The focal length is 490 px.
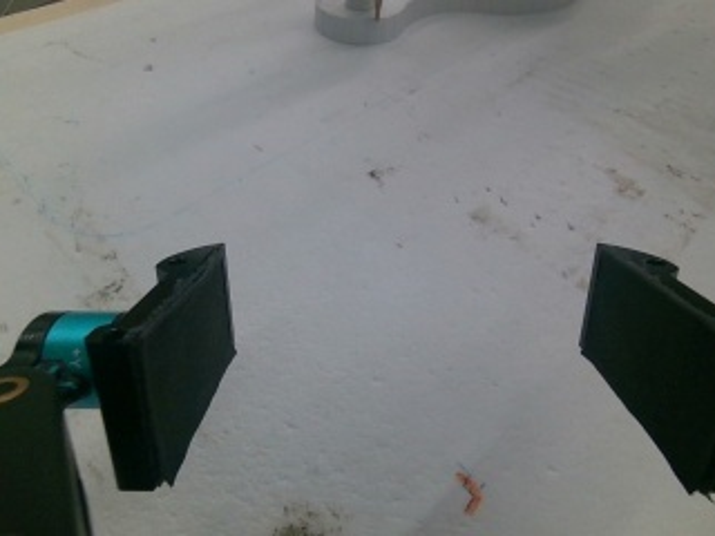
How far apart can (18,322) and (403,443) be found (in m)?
0.134

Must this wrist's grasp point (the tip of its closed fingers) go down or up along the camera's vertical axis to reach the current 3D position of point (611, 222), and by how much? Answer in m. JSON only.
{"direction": "up", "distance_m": 0.027}

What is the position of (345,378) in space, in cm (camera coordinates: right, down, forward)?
(-0.4, 3.6, 15.6)

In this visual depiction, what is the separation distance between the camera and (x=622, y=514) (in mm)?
132

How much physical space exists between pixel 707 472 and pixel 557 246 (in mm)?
134

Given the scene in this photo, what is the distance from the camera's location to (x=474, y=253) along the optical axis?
19.3 cm

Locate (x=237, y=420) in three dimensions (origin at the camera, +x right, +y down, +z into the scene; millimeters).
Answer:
(-36, 46, 145)

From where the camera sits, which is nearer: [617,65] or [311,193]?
[311,193]

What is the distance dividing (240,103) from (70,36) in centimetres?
13.3

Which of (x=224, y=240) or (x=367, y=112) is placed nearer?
(x=224, y=240)

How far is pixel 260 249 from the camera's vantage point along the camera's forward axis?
190 millimetres

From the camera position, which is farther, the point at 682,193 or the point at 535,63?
the point at 535,63

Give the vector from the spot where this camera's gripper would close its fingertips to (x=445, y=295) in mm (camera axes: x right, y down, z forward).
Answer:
(21, 3, 65)

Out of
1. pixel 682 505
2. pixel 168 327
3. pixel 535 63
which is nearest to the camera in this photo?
pixel 168 327

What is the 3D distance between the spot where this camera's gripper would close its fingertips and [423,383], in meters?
0.053

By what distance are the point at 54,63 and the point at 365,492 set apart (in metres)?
0.287

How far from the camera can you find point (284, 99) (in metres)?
0.260

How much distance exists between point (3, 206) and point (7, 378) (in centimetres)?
17.1

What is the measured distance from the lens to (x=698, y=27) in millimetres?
351

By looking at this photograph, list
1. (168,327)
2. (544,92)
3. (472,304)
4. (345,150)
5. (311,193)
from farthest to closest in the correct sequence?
(544,92)
(345,150)
(311,193)
(472,304)
(168,327)

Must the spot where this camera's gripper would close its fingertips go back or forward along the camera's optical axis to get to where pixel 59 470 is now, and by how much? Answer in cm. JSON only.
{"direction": "back", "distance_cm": 6.3}

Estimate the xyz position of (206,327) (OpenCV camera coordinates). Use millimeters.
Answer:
(-29, 11, 93)

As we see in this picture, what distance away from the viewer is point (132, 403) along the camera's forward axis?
2.75 inches

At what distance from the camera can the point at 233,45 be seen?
0.971ft

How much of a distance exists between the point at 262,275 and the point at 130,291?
0.047m

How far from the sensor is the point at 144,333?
0.070 meters

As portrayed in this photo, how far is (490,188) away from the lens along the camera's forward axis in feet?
0.717
